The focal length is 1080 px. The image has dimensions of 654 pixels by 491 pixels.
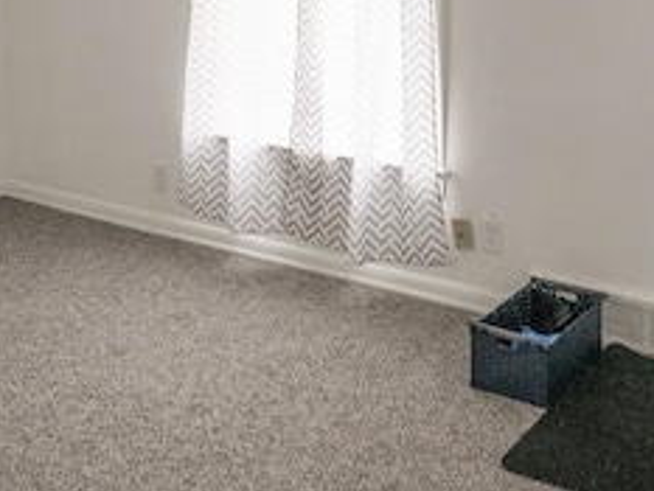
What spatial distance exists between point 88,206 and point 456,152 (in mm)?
2053

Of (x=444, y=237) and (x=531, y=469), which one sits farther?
(x=444, y=237)

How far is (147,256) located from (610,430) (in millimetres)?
2244

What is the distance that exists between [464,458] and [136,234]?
2.40 meters

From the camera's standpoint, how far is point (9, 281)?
4.34 metres

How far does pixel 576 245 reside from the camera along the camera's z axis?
12.1 feet

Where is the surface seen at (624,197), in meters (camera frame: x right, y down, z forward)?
(0.99, -0.16, 3.54)

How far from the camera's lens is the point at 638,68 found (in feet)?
11.2

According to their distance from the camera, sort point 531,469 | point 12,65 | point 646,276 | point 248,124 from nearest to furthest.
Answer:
point 531,469
point 646,276
point 248,124
point 12,65

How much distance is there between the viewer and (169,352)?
3667mm

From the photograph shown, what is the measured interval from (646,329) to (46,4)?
10.6ft

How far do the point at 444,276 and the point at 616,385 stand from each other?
901mm

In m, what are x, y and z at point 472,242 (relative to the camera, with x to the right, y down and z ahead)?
(0.54, -0.01, 3.93)

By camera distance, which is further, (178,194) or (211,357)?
(178,194)

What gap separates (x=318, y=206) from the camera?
431 centimetres

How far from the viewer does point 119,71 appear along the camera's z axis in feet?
16.3

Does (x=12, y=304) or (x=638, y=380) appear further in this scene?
(x=12, y=304)

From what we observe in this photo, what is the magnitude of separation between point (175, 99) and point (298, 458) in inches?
89.1

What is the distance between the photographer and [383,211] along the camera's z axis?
4077 millimetres

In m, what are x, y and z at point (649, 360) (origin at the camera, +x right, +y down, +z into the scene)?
(1.05, 0.37, 3.49)

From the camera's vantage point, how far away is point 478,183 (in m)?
3.87

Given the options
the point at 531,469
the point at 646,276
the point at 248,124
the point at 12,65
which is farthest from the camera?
the point at 12,65

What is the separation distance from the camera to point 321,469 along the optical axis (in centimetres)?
291
